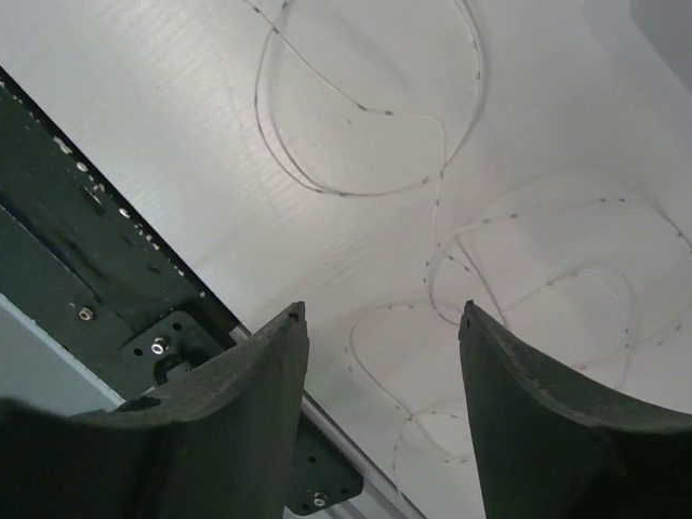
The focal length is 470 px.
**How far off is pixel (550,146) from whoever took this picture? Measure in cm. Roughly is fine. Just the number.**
23

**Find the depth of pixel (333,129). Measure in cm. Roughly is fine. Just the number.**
25

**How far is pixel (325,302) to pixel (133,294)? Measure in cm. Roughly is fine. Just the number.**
13

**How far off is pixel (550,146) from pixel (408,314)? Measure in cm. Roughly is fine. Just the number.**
13

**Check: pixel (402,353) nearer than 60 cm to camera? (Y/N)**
Y

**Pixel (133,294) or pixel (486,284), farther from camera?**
pixel (133,294)

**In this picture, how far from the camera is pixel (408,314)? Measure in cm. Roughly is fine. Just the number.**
29

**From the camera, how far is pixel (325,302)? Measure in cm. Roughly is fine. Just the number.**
30

